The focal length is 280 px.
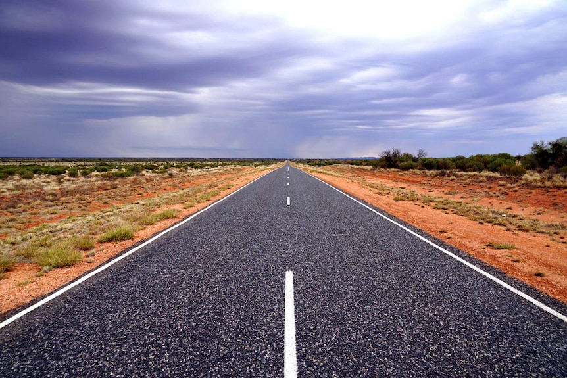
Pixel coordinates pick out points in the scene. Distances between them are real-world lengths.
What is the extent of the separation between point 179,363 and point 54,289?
11.5 ft

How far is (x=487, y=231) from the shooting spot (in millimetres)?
9508

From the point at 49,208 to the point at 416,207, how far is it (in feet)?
65.9

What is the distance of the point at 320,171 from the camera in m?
47.8

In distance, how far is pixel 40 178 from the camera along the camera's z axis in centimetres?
3203

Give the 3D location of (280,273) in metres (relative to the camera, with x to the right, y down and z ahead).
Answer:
(-0.05, 1.54, 5.05)

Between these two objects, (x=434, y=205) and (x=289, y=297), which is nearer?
(x=289, y=297)

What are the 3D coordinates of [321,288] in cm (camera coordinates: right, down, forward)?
(62, 161, 447)

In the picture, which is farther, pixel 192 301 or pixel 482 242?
pixel 482 242

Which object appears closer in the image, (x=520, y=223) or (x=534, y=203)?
(x=520, y=223)

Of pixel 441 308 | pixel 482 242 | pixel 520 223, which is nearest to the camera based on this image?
pixel 441 308

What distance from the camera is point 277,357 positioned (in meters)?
2.90

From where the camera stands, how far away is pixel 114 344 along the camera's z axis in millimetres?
3184

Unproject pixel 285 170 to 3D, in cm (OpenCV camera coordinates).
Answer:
(42, -335, 5056)

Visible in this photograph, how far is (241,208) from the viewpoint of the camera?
1212 centimetres

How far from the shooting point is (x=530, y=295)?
177 inches

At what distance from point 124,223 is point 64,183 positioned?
2460cm

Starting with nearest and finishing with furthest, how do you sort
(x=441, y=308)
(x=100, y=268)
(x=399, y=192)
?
(x=441, y=308) < (x=100, y=268) < (x=399, y=192)

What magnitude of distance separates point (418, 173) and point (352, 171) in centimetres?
1719

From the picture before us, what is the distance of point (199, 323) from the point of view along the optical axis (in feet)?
11.6

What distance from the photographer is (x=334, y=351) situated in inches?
118

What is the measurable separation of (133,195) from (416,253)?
20378 mm

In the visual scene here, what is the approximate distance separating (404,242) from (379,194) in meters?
12.5
